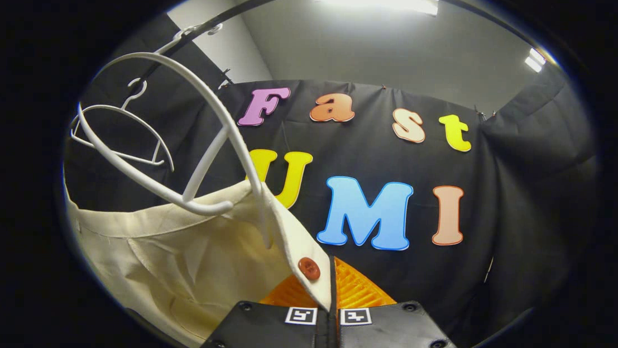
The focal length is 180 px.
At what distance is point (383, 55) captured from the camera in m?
1.577

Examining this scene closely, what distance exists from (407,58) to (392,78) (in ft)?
1.442

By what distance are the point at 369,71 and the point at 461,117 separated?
65.92 inches

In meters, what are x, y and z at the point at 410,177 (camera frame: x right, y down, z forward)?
(0.407, 0.015, 0.638)

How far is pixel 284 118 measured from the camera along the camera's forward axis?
35.08 inches

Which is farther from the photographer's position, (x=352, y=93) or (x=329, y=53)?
(x=329, y=53)

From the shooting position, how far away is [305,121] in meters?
0.859

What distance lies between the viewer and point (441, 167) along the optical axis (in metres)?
0.628

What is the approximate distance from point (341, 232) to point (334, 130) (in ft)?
1.658

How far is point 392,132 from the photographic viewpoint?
2.453 feet

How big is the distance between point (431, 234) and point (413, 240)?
7.8cm

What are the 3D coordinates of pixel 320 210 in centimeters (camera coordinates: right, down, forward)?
(4.1, 15.7, 65.7)

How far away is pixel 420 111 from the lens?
782mm

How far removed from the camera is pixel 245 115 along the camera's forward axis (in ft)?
3.095

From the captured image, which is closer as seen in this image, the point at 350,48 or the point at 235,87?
the point at 235,87

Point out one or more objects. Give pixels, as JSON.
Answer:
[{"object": "black rail", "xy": [238, 11]}, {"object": "white hanger", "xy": [209, 160]}, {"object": "orange button", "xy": [309, 268]}]

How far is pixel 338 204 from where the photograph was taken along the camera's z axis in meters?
0.652

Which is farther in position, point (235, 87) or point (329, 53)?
point (329, 53)
